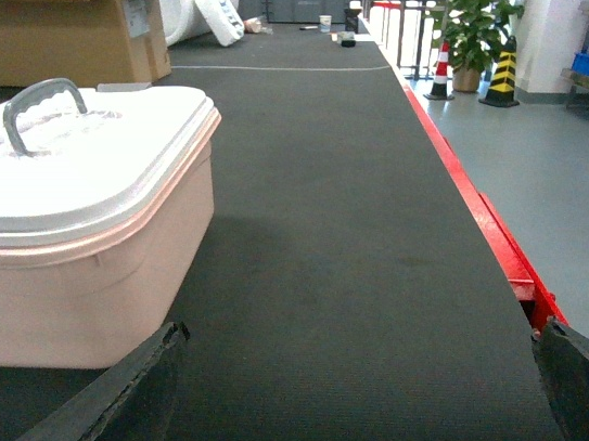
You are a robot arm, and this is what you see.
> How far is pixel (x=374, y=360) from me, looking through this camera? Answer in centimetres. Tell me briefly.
It's roughly 37.6 cm from the lens.
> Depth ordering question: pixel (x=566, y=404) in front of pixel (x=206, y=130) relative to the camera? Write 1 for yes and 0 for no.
1
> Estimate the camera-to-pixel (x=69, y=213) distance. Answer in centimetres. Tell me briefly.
27.8 cm.
